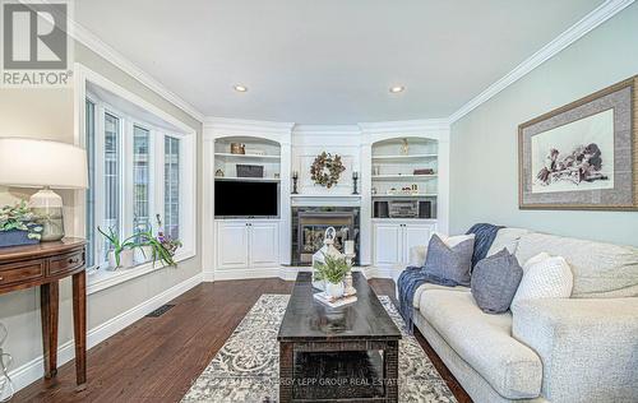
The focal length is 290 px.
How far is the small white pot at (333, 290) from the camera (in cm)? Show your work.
Endpoints: (325, 289), (345, 289)
Actual size: about 14.5 cm
Apparent size = 345 - 325 = 20 px
Depth = focal length * actual size / apparent size = 290 * 14.5 / 20 = 210.2 cm
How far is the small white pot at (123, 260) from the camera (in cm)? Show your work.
Endpoints: (107, 259), (134, 259)
Actual size: about 26.5 cm
Apparent size = 134 - 107 = 27 px
Depth = focal length * actual size / apparent size = 290 * 26.5 / 27 = 284.6 cm
